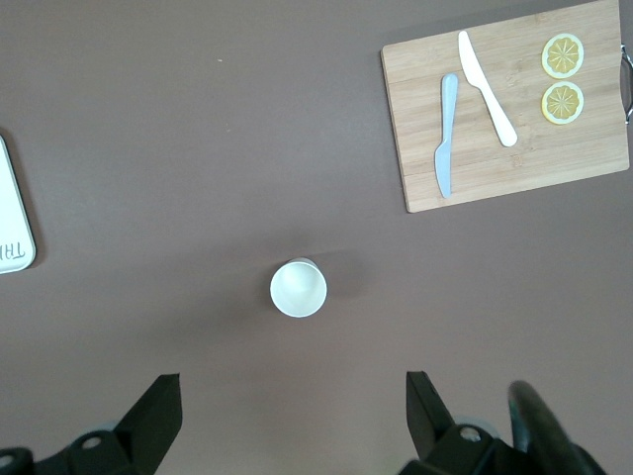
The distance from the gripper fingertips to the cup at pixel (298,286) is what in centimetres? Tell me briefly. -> Approximately 42.4 centimetres.
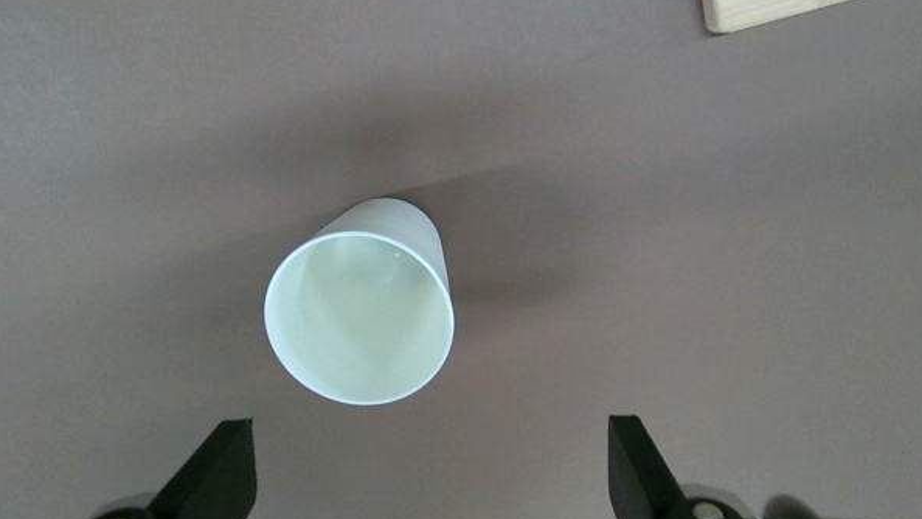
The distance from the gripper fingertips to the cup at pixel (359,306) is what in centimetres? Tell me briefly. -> Approximately 14.1 centimetres.
